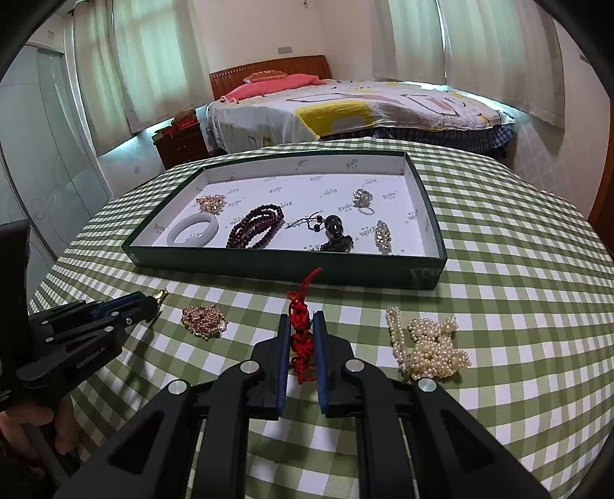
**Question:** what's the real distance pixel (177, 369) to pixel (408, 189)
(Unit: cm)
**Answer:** I get 30.8 cm.

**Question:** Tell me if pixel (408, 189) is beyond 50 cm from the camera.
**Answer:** No

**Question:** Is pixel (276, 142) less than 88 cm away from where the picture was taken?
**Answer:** Yes

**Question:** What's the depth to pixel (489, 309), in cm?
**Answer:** Roughly 13.7 cm from the viewpoint.

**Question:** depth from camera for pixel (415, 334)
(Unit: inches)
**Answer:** Maybe 5.4 in.

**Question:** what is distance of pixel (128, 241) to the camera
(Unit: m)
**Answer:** Pixel (128, 241) sits about 0.235 m away.

